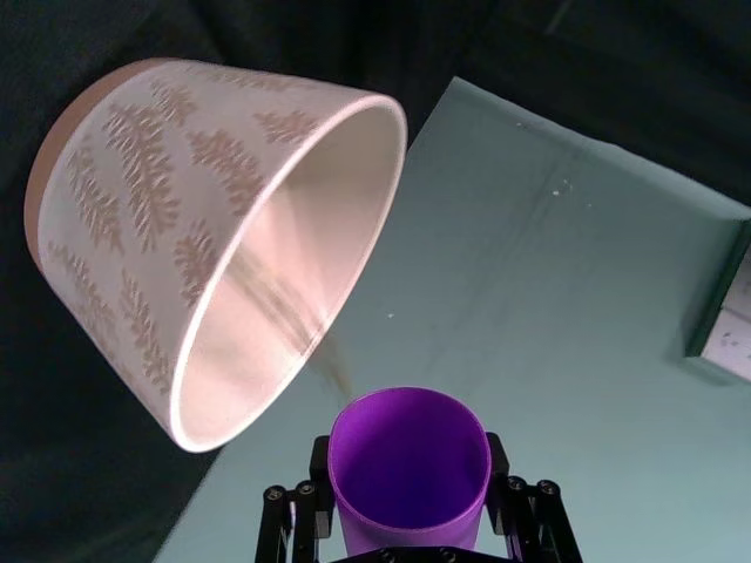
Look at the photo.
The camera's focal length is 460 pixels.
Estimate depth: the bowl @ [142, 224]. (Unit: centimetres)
11.6 cm
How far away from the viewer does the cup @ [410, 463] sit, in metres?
0.169 m
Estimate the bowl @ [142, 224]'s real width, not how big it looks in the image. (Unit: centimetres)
13.7 cm
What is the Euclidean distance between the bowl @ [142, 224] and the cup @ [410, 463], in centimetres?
12.0 cm
